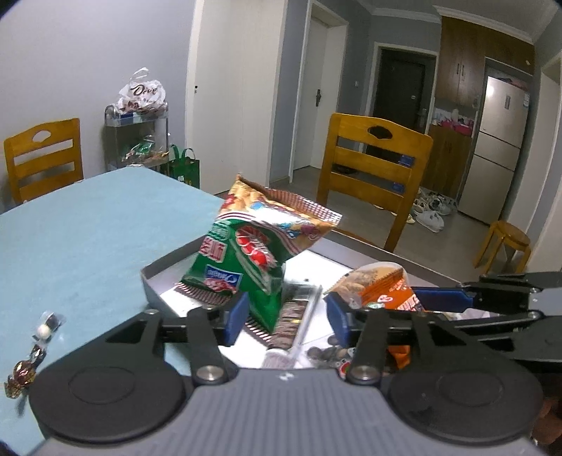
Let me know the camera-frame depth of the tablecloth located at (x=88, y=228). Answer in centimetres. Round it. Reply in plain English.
Somewhere near 35 cm.
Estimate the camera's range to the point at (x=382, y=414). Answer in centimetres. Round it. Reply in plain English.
Around 4 cm.
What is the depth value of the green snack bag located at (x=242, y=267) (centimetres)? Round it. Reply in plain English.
I'd estimate 22 cm.
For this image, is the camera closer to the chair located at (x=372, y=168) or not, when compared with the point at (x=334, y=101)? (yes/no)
yes
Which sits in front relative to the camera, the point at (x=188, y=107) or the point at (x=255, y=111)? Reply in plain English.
That would be the point at (x=188, y=107).
